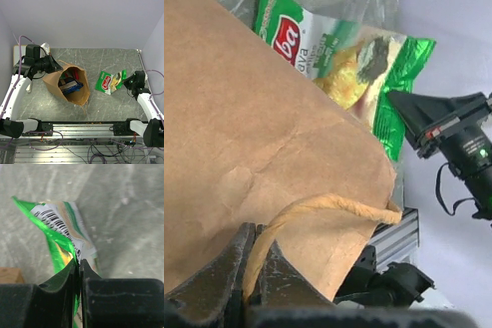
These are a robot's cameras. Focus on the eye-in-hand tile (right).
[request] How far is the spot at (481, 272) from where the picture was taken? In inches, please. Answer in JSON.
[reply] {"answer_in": 34.4}
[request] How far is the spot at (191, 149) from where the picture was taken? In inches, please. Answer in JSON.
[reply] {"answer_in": 6.2}
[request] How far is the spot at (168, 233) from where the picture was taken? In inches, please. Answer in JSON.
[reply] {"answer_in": 5.9}
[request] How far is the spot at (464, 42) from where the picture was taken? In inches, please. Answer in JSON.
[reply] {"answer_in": 31.3}
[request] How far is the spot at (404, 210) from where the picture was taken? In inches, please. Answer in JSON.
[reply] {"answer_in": 36.0}
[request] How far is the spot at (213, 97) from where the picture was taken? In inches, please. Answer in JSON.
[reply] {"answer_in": 6.7}
